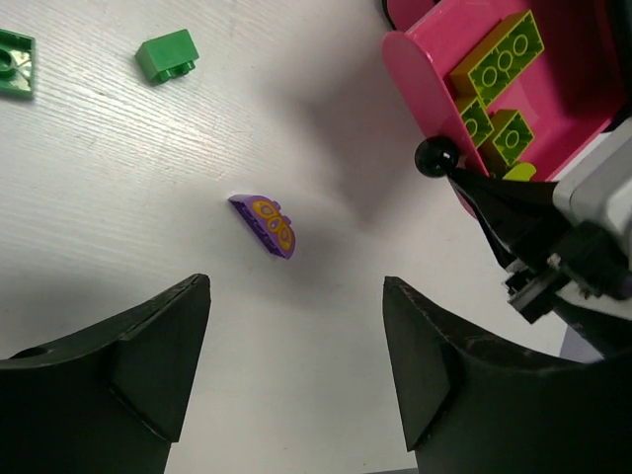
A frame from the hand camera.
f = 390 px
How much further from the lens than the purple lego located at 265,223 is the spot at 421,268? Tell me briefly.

Roughly 6.1 inches.

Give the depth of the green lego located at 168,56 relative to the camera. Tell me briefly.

The depth is 9.9 inches.

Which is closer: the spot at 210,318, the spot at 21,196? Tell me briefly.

The closer one is the spot at 21,196.

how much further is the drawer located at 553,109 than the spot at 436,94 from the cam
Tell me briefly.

Around 3.2 inches deeper.

